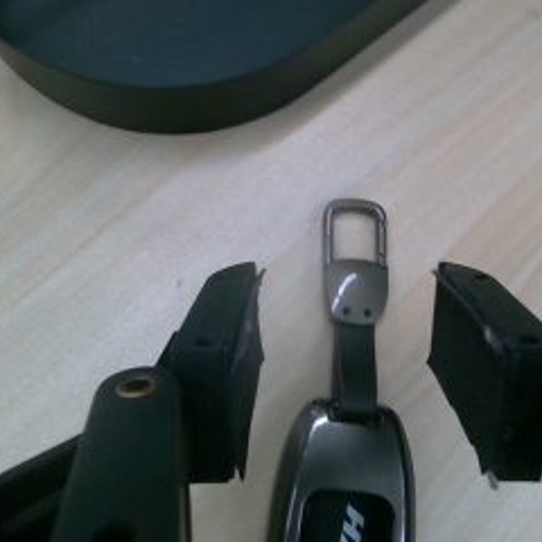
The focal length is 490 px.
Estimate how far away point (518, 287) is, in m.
0.170
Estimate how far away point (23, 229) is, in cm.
15.8
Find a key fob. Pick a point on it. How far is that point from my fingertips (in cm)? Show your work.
Where the fingertips would meet: pixel (342, 303), depth ≈ 11.4 cm
Key fob: pixel (344, 479), depth ≈ 13.4 cm
Ahead = object depth − fingertip depth = 13.4 − 11.4 = 2.0 cm
Right of the fingertips ≈ 0.2 cm
Down from the fingertips ≈ 5.0 cm
Distance = √(ahead² + right² + down²) = √(2.0² + 0.2² + 5.0²) = 5.4 cm
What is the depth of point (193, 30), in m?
0.177
